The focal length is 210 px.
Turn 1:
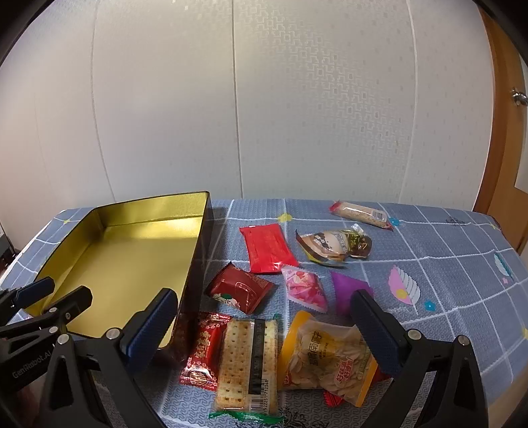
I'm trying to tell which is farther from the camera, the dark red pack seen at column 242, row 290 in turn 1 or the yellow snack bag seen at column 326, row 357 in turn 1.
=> the dark red pack
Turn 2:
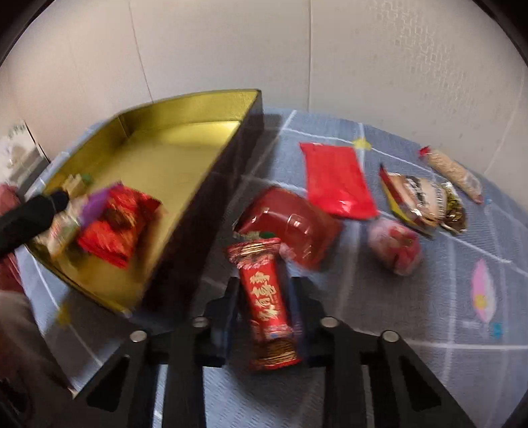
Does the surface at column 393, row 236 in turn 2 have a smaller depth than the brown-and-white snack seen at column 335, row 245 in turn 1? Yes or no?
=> yes
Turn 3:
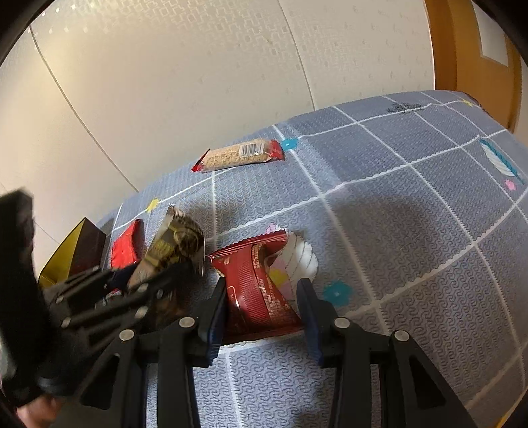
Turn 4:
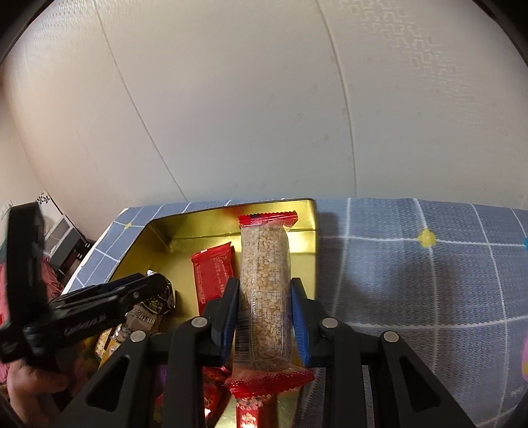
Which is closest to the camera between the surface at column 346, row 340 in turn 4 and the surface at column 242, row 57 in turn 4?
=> the surface at column 346, row 340 in turn 4
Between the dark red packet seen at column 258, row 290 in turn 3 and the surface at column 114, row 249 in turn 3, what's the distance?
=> roughly 23.7cm
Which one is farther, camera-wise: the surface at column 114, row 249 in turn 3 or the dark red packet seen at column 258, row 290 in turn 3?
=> the surface at column 114, row 249 in turn 3
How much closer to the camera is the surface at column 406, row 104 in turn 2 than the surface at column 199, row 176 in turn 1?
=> 21.0cm
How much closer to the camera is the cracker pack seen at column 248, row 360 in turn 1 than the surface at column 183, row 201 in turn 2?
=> 4.2cm
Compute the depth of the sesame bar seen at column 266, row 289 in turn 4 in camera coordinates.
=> roughly 10.3cm
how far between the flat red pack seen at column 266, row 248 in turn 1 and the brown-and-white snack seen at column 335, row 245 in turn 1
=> roughly 8.8cm
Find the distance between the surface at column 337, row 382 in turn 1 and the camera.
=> roughly 10.3cm
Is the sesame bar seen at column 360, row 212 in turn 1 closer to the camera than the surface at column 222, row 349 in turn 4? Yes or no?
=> no
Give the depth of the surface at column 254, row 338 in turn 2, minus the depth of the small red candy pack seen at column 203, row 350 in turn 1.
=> -5.2cm
